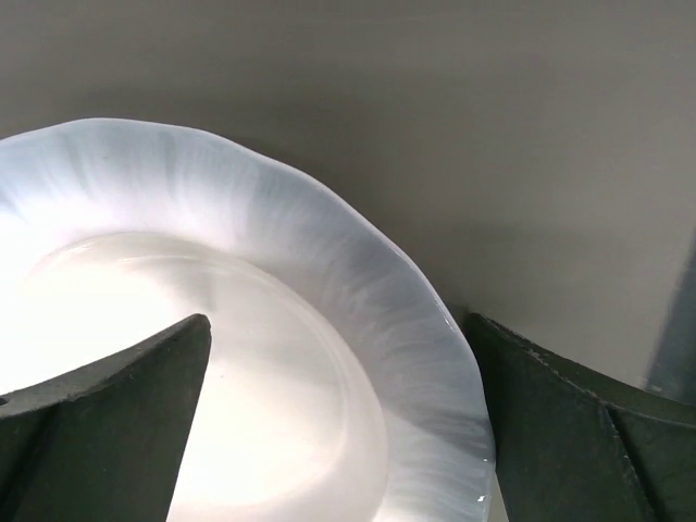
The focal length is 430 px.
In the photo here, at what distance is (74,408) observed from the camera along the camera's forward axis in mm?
74

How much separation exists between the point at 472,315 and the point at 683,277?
0.223 feet

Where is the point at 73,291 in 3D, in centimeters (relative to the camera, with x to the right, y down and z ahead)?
(-9.4, 0.9, 14.5)

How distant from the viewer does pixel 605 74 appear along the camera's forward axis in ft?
0.40

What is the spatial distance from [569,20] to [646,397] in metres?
0.10

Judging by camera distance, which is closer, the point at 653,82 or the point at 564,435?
the point at 564,435

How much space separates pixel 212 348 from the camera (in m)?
0.15

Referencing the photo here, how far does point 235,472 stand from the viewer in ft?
0.56

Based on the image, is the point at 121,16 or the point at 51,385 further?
the point at 121,16

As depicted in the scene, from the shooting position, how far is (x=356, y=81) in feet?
0.44

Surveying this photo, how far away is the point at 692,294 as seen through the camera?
138 millimetres

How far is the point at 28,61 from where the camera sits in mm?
148

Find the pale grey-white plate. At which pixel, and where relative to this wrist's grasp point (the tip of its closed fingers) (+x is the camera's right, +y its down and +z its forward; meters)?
[251, 360], offset (-0.031, 0.015, 0.005)

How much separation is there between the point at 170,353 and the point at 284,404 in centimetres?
5.8

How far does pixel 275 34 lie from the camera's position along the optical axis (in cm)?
13.2

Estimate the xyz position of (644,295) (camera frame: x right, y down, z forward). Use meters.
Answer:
(0.098, 0.010, 0.139)

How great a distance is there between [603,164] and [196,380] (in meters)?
0.14

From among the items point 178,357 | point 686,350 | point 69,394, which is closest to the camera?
point 69,394
